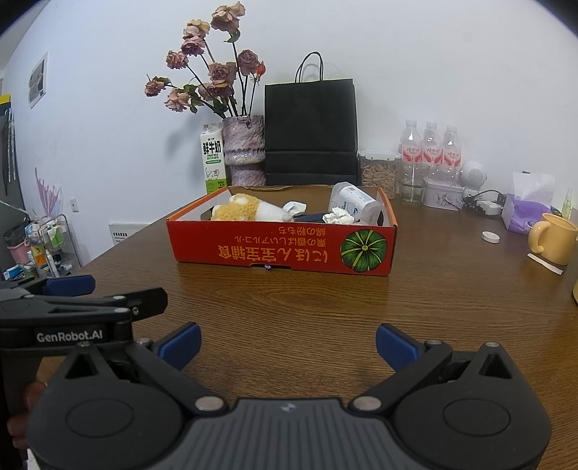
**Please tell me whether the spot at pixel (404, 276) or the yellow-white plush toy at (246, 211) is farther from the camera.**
The yellow-white plush toy at (246, 211) lies farther out.

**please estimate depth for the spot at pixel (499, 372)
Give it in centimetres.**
I'd say 6.3 centimetres.

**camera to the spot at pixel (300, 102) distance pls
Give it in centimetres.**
Maybe 63.3 centimetres.

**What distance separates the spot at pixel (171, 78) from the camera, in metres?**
About 0.783 metres from the camera.

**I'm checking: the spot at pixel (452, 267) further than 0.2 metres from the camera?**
Yes

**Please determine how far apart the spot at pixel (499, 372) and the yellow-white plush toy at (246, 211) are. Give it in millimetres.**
Looks like 400 millimetres.

